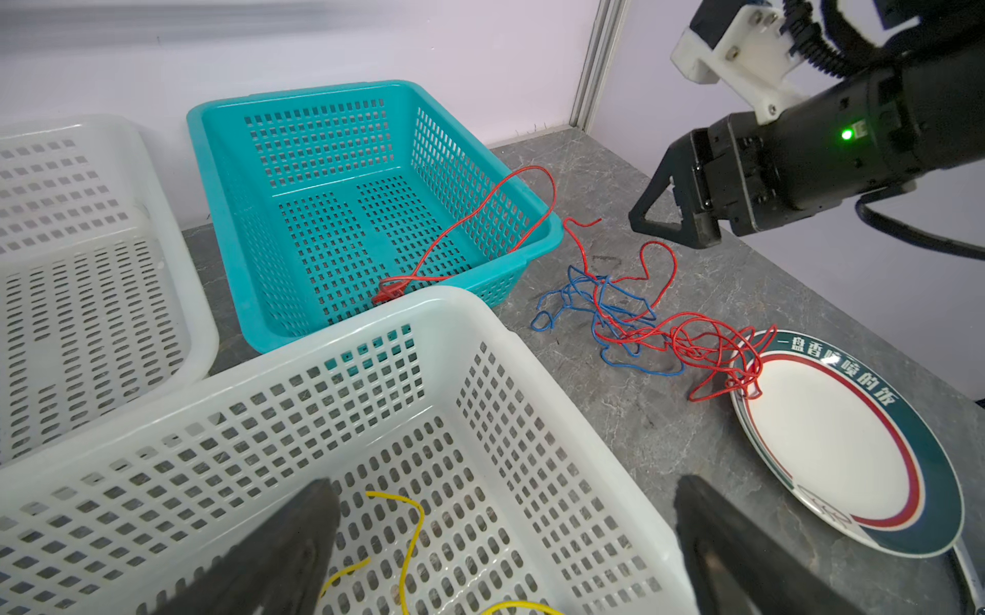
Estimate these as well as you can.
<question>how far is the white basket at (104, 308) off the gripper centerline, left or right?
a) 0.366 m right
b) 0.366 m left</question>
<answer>b</answer>
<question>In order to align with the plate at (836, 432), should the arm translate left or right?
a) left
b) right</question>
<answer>b</answer>
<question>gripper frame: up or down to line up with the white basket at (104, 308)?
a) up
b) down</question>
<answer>b</answer>
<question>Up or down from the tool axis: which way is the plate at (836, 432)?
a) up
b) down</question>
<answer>b</answer>
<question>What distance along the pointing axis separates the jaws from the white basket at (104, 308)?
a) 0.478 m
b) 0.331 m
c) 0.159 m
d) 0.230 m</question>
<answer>d</answer>
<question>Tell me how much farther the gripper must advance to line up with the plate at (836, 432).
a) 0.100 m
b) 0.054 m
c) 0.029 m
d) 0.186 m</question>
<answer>d</answer>
